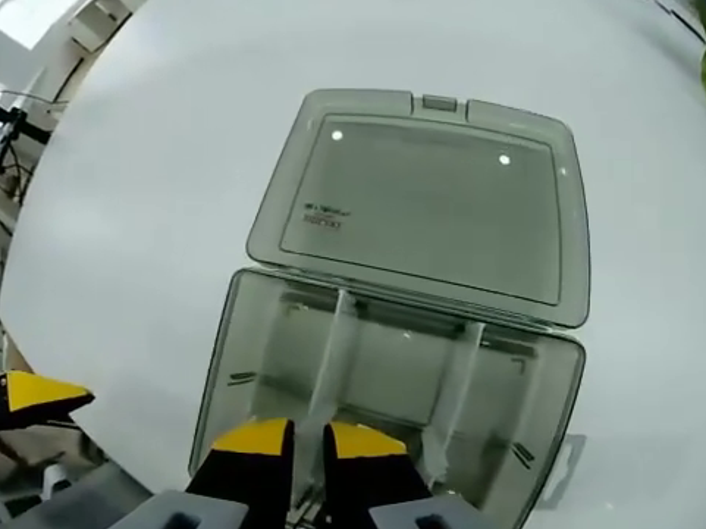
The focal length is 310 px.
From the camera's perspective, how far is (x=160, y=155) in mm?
240

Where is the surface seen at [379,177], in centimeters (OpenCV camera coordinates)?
(1.5, -4.6, 15.9)

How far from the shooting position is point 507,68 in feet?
0.622

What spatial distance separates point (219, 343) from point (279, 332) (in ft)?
0.151

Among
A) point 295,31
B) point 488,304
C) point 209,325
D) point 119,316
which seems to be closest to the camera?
point 488,304

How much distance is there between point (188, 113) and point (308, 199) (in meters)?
0.195

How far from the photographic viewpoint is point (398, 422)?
0.489 ft

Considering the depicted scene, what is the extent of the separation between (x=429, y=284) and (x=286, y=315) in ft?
0.282

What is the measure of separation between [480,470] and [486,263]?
111 millimetres

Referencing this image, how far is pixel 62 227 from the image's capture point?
10.48 inches

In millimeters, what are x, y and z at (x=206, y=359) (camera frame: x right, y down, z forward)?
(-96, 62, 181)

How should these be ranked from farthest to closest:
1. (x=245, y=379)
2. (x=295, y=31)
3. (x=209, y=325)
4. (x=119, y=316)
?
(x=295, y=31) > (x=119, y=316) > (x=209, y=325) > (x=245, y=379)

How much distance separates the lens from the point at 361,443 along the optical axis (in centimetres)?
9.0

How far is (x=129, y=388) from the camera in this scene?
18.9 centimetres

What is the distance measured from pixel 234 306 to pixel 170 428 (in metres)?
0.130

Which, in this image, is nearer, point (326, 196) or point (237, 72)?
point (326, 196)

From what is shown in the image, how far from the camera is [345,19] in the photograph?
0.236 m

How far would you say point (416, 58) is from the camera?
0.678ft

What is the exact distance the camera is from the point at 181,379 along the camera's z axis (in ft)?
0.595

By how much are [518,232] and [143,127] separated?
0.362 m

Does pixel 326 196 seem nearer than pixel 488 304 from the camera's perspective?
No

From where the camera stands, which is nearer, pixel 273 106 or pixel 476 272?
pixel 476 272

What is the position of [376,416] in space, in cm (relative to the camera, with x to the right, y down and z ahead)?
(1.5, 8.1, 15.2)
